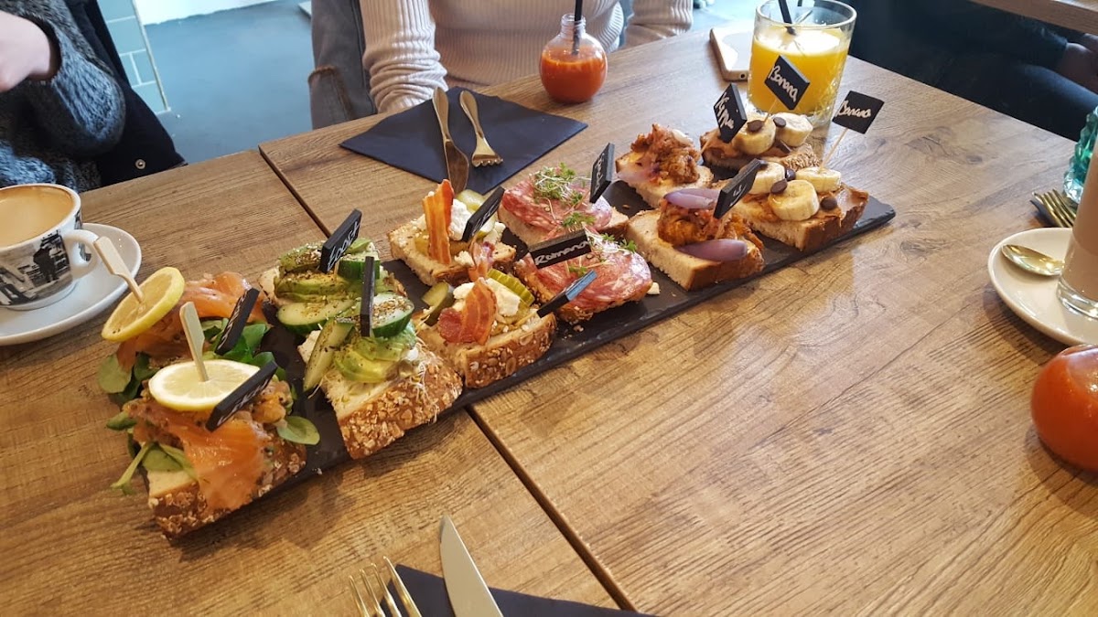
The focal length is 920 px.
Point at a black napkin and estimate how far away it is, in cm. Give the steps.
Location: (495, 121)
Edges: (341, 145), (586, 127)
Size in pixels = sqrt((586 - 341)^2 + (145 - 127)^2) = 246 px
Physical size ≈ 24.5 cm
Depth = focal length * physical size / size in pixels = 920 * 24.5 / 246 = 91.6 cm
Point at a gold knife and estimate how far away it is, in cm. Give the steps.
Location: (448, 145)
Edges: (437, 88), (461, 190)
Size in pixels = sqrt((461 - 437)^2 + (190 - 88)^2) = 105 px
Physical size ≈ 9.9 cm
Depth = focal length * physical size / size in pixels = 920 * 9.9 / 105 = 86.7 cm
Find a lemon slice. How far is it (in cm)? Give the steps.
Location: (192, 386)
Edges: (149, 393), (258, 369)
Size in pixels = sqrt((258 - 149)^2 + (393 - 369)^2) = 112 px
Physical size ≈ 6.5 cm
Depth = focal length * physical size / size in pixels = 920 * 6.5 / 112 = 53.4 cm
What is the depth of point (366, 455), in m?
0.577
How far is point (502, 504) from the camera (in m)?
0.549
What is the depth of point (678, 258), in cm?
72.3
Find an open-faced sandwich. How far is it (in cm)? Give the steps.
Location: (207, 454)
Edges: (119, 479), (312, 426)
Size in pixels = sqrt((312 - 119)^2 + (479 - 426)^2) = 200 px
Physical size ≈ 11.5 cm
Depth = focal length * physical size / size in pixels = 920 * 11.5 / 200 = 52.9 cm
